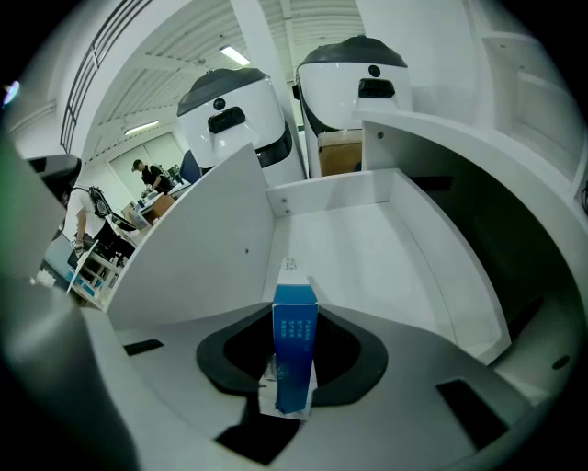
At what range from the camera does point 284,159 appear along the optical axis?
63.8cm

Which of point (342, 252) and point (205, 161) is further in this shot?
point (205, 161)

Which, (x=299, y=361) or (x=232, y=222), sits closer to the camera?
(x=299, y=361)

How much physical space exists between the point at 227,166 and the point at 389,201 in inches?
13.34

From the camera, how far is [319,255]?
248 mm

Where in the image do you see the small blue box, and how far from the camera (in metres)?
[295, 353], 0.074 metres

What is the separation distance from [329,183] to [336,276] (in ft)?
0.605

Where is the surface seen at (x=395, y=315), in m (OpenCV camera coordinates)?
(0.143, 0.113, 0.149)

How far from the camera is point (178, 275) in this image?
0.085 metres

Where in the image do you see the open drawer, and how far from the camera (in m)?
(367,249), 0.228 m

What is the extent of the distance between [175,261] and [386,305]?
0.813ft

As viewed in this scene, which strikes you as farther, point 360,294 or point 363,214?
point 363,214

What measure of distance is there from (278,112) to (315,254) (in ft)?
2.214

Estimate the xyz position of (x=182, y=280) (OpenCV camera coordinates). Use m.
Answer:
(-0.085, 0.035, 0.088)

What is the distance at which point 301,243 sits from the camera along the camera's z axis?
27.6 centimetres

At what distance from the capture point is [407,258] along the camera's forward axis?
19.5 centimetres

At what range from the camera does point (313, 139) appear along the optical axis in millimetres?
599

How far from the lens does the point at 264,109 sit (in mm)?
470

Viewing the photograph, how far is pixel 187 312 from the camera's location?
0.085 metres
